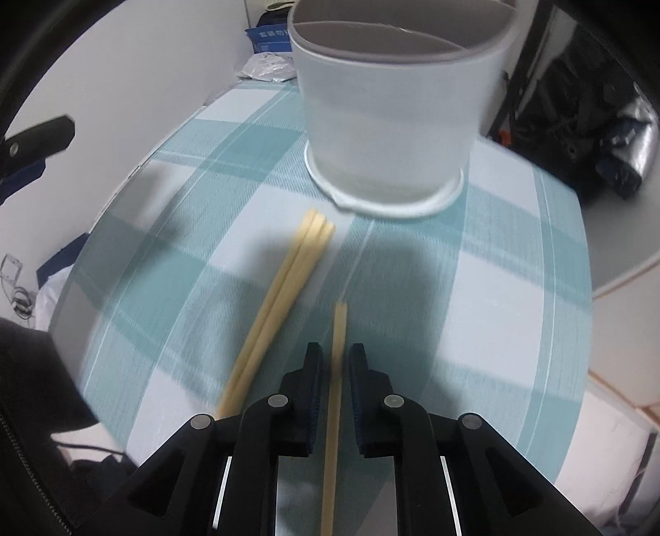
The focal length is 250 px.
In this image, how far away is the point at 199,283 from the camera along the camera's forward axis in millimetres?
141

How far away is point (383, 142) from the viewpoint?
10.3 centimetres

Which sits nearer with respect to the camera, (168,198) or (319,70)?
(319,70)

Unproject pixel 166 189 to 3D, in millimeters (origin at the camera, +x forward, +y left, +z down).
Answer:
(171, 147, -83)

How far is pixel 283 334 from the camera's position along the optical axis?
13.1 cm

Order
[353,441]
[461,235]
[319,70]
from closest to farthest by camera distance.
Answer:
[319,70]
[353,441]
[461,235]

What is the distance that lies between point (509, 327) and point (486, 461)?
0.109 m

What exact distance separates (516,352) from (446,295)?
2.39 inches

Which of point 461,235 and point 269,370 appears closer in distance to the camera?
point 269,370

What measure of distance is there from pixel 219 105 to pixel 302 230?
0.725 ft

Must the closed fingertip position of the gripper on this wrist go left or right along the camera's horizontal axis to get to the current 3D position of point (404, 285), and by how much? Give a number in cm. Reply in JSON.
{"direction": "right", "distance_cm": 3.7}

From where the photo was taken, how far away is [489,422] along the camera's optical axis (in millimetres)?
110

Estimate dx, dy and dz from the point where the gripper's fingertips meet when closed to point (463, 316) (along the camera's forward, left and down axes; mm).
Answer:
(5, -72, -19)

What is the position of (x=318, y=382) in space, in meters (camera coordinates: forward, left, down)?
(0.093, 0.007, 0.037)

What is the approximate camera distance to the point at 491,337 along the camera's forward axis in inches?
5.07

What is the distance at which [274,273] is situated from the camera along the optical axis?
0.471 ft

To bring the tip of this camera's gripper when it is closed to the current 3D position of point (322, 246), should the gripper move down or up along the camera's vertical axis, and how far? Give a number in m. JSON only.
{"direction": "up", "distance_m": 0.060}

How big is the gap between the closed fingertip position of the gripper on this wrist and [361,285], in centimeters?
4.1

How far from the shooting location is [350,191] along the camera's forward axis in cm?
14.6

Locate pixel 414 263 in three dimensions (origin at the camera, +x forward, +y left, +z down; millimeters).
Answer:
(146, -46, -14)

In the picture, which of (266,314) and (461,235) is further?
(461,235)

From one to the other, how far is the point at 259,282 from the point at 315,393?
0.255 feet

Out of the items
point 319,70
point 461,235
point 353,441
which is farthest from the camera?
point 461,235

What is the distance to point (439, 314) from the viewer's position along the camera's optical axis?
0.135 meters

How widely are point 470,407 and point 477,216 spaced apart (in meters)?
0.130

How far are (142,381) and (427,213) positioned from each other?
0.209 m

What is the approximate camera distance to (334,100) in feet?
0.297
